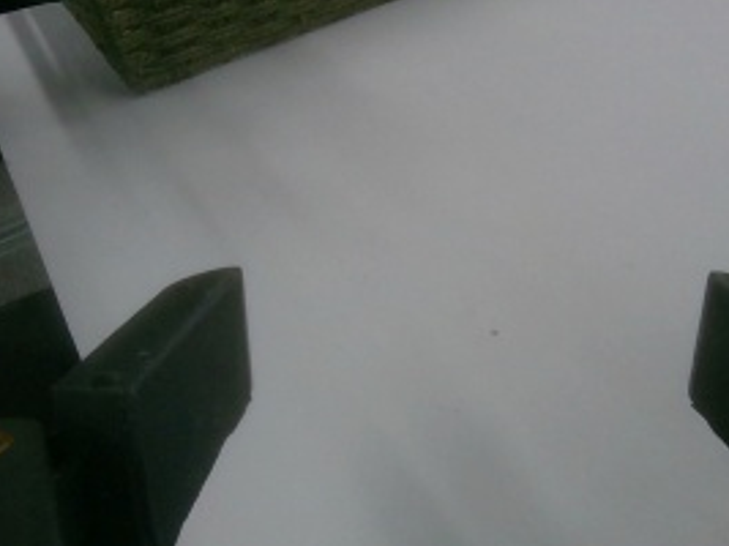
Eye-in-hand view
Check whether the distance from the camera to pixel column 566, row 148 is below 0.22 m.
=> No.
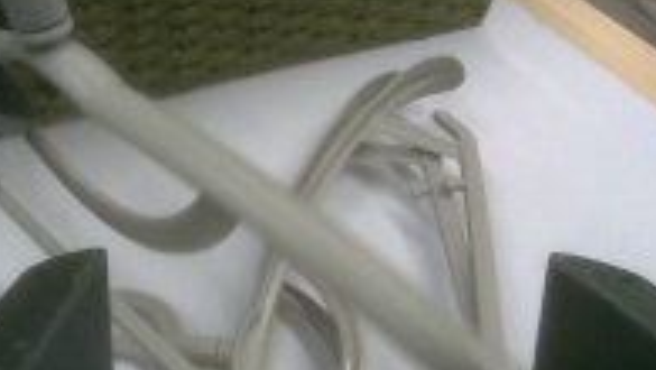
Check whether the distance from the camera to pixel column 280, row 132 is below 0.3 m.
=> No.
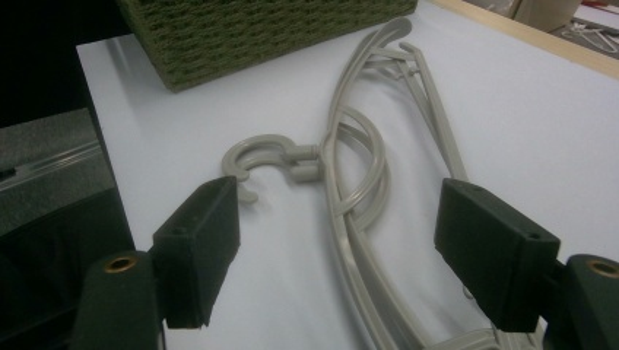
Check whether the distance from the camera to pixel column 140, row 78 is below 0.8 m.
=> Yes.
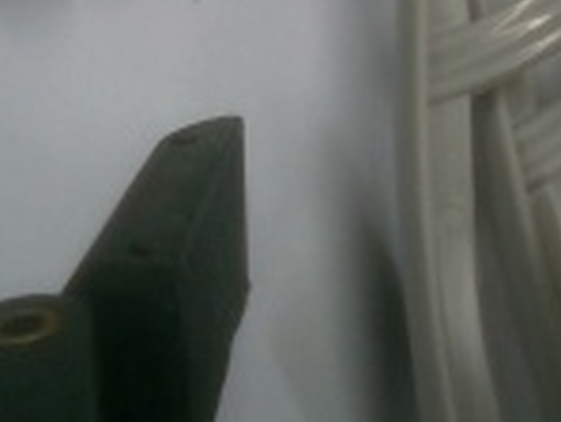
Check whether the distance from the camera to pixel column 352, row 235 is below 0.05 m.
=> No.
